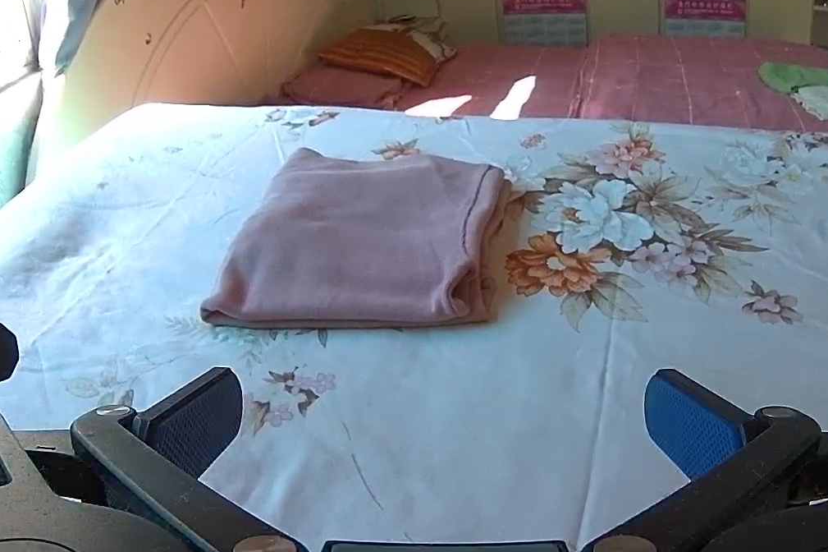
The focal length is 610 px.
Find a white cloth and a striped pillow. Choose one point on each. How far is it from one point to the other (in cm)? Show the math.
White cloth: pixel (825, 101), depth ≈ 143.3 cm
Striped pillow: pixel (370, 49), depth ≈ 205.1 cm
Offset in the image plane ≈ 134.3 cm
Depth offset = 205.1 - 143.3 = 61.8 cm
Distance = √(offset in the image plane² + depth offset²) = √(134.3² + 61.8²) = 147.8 cm
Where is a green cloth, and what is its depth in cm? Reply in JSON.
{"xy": [784, 79], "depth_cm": 161.0}
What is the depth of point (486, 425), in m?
0.386
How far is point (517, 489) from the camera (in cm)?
33.9
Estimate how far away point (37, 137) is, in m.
1.044
